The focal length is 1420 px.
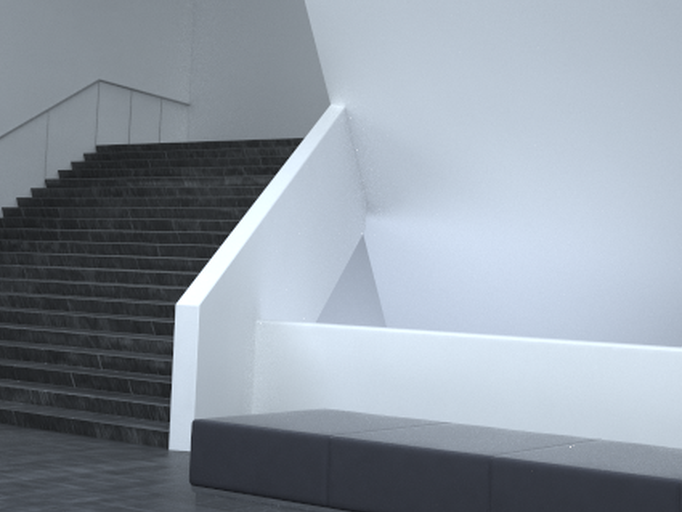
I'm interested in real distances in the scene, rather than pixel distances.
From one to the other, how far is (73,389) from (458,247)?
21.8 feet

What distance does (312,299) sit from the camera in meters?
16.7

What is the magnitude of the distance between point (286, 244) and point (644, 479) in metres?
8.07

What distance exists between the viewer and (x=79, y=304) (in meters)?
16.5

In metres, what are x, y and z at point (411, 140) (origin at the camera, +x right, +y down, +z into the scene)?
(0.88, -1.45, 17.78)

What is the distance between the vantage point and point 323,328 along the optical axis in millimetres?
13857

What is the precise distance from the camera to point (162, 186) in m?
20.2

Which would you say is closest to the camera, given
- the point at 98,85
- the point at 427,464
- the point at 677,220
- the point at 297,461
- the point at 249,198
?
the point at 427,464

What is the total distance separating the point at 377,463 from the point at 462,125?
8594mm

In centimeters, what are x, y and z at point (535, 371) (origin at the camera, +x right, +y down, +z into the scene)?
(167, 98, 1247)

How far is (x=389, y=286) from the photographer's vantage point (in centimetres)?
2142

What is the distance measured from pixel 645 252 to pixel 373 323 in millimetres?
8112

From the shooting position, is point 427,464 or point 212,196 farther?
point 212,196

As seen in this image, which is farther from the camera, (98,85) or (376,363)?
(98,85)

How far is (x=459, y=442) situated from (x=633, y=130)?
6.90 metres

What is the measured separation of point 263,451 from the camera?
30.6ft

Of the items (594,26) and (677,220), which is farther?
(677,220)

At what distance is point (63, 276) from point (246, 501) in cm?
888

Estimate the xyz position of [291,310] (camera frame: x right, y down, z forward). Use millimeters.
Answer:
(-550, 590, 15752)

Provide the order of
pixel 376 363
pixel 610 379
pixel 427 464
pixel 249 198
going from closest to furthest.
1. pixel 427 464
2. pixel 610 379
3. pixel 376 363
4. pixel 249 198

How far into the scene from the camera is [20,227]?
20.4 meters

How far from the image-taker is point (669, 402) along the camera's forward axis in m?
11.7

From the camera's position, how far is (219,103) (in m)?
26.4
